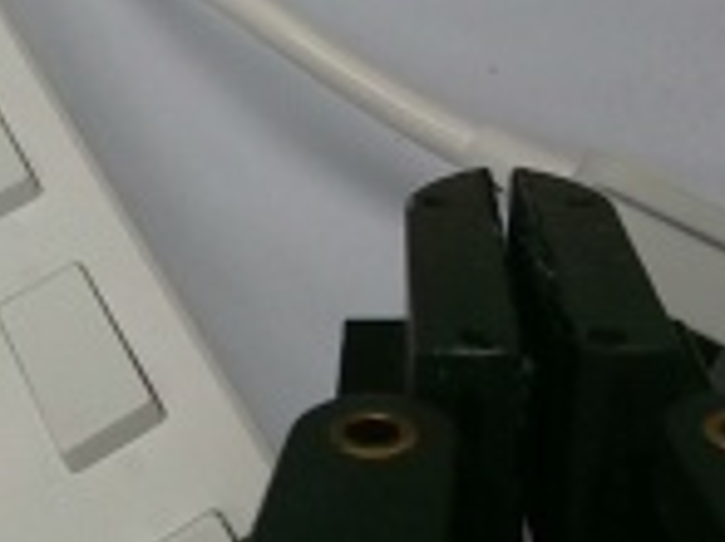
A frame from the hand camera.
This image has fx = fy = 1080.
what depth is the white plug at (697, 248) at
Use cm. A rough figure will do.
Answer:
14
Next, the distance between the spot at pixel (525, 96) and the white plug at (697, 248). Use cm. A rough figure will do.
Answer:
7
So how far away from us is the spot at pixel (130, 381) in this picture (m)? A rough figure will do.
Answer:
0.15
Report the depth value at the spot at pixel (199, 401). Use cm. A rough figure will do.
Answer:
14
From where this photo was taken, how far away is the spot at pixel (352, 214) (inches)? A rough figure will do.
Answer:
7
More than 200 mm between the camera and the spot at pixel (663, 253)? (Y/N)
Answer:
N
